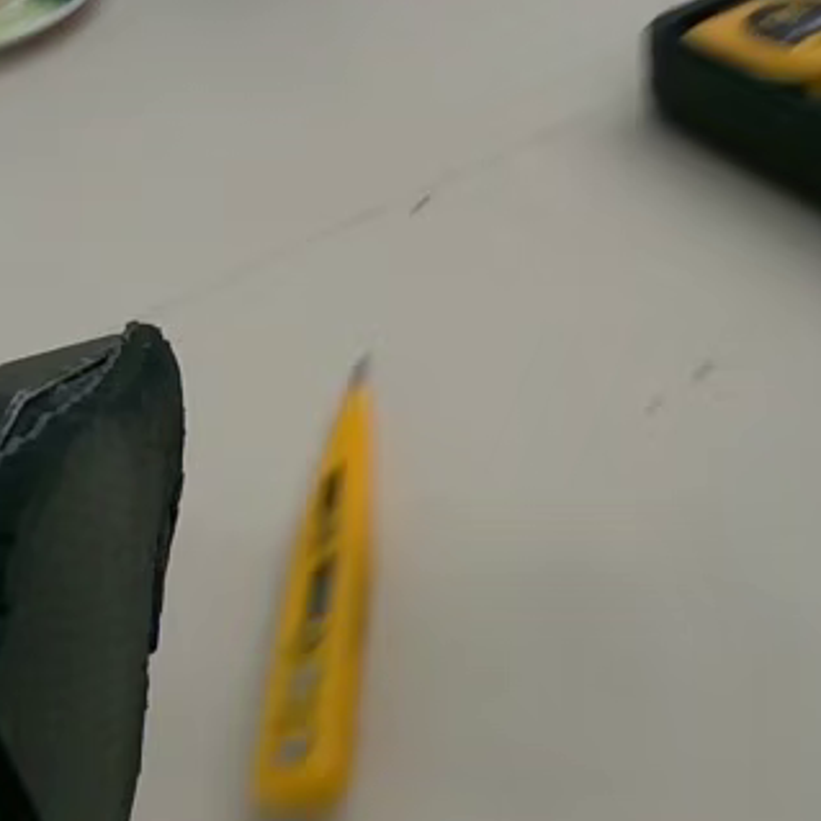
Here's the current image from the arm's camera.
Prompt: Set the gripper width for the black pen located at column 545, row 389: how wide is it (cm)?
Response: I can't see the black pen here.

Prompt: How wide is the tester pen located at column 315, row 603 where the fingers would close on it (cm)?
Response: About 2.0 cm across.

